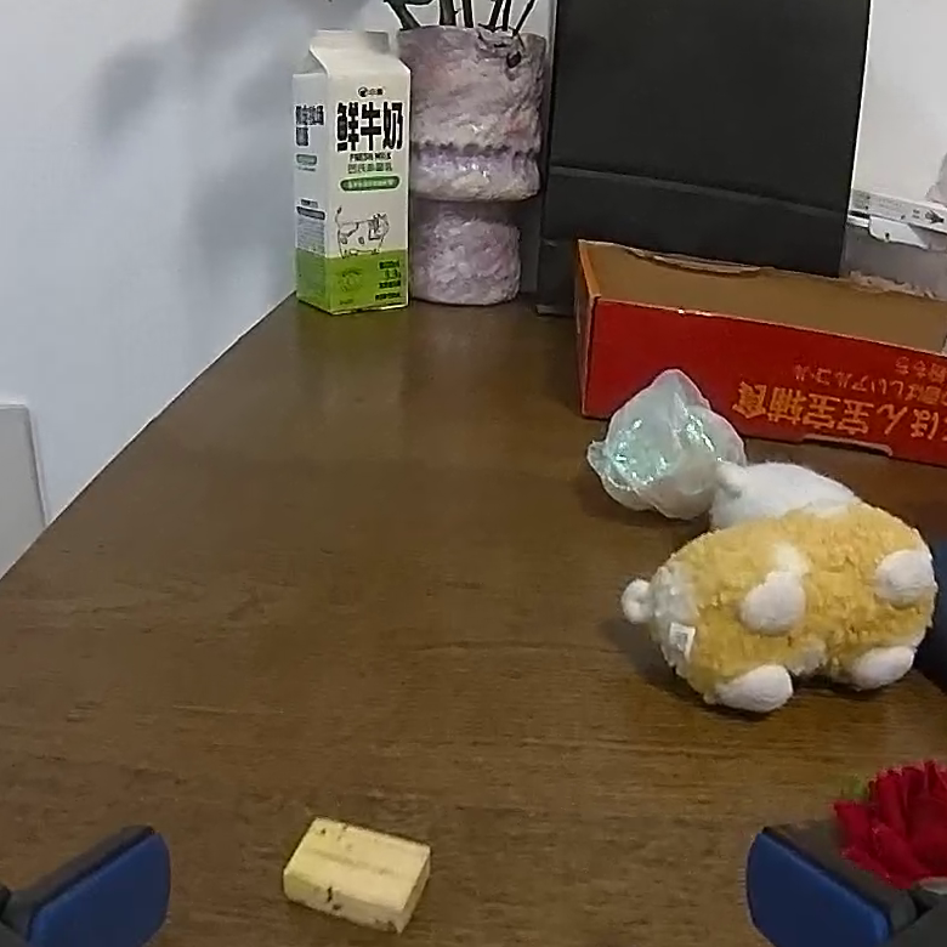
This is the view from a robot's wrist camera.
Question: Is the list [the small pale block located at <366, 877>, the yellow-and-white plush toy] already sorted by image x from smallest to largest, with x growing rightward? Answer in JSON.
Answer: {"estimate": "yes"}

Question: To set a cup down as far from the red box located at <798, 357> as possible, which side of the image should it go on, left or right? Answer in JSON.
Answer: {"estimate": "left"}

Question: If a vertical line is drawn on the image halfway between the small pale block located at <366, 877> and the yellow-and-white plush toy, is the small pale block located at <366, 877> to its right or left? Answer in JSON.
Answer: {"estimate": "left"}

